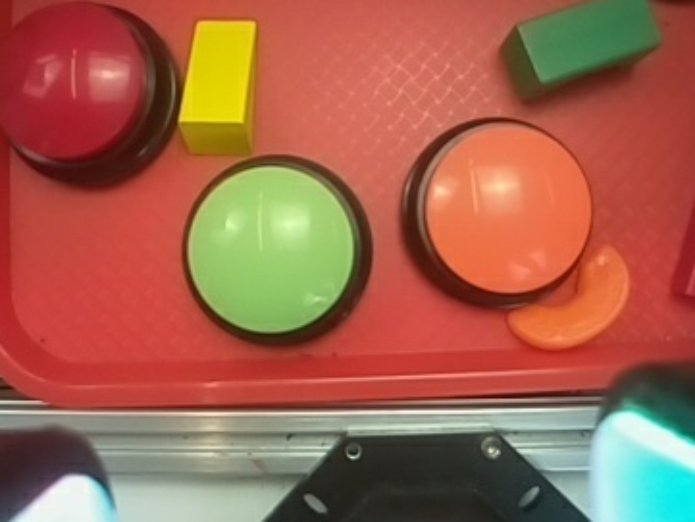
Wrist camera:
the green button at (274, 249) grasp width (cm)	8.0
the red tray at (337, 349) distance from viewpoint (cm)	29.5
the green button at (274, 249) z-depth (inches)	10.5
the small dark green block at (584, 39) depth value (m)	0.275
